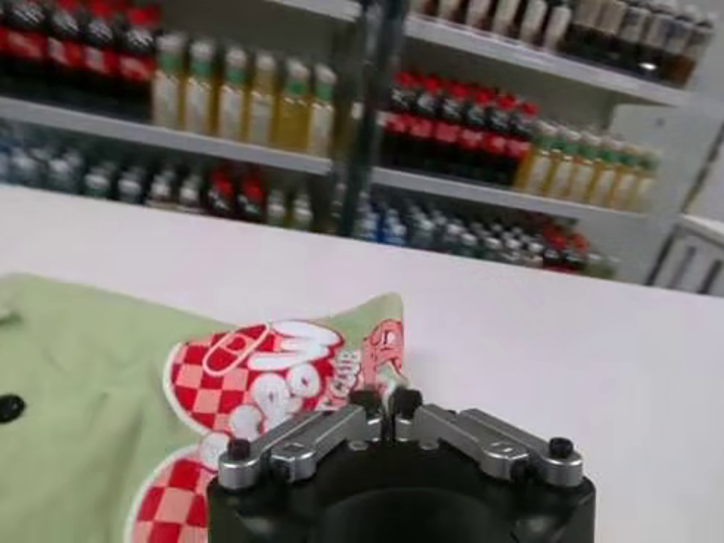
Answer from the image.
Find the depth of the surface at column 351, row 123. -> Approx. 111.5 centimeters.
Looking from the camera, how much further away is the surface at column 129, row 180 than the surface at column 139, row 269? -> Approx. 80.1 centimeters.
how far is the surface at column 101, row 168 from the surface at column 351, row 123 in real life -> Approx. 64.9 centimeters.
